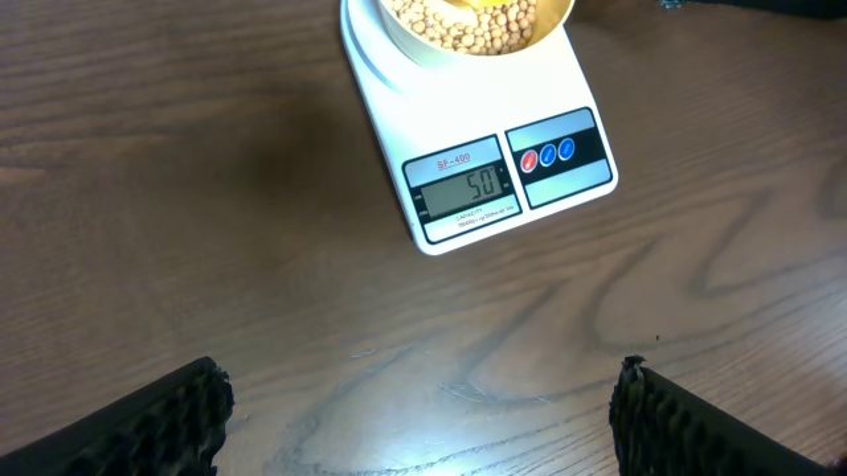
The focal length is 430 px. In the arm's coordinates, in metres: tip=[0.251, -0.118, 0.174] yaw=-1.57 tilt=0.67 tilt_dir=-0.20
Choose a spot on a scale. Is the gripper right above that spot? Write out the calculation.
Scale: pixel (477, 120)
Going straight down, the gripper lands at: (378, 347)
Error right in the picture ≈ 0.057 m
Error up in the picture ≈ 0.145 m
Picture right, in the arm's axes = (cos(yaw), sin(yaw)) = (cos(-1.57), sin(-1.57)) = (0.001, -1.000)
Picture up, in the arm's axes = (-sin(yaw), cos(yaw)) = (1.000, 0.001)
Move = error right × picture right + error up × picture up = 0.057 × (0.001, -1.000) + 0.145 × (1.000, 0.001) = (0.145, -0.057) m
Goal = tip + move = (0.251, -0.118) + (0.145, -0.057) = (0.396, -0.175) m
Length of the move = √(0.145² + (-0.057)²) = 0.156 m
Lined up (within 0.02 m)? 0.156 ≥ 0.02, so no
